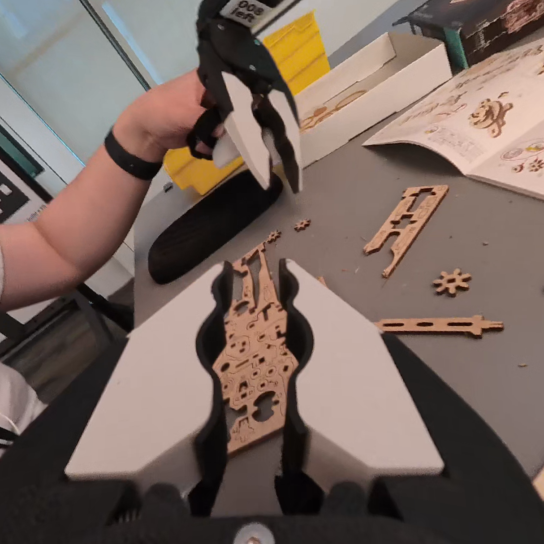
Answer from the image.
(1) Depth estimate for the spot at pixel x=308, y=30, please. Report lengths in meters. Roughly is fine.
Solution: 0.52 meters
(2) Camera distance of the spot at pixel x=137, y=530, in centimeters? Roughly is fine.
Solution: 5 centimeters
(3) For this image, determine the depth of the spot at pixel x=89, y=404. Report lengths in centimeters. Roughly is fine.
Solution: 7 centimeters
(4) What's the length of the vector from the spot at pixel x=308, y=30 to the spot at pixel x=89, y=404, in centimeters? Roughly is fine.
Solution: 58 centimeters
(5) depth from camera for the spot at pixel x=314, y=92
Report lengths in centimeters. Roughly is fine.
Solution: 54 centimeters
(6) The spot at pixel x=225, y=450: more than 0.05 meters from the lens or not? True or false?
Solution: True
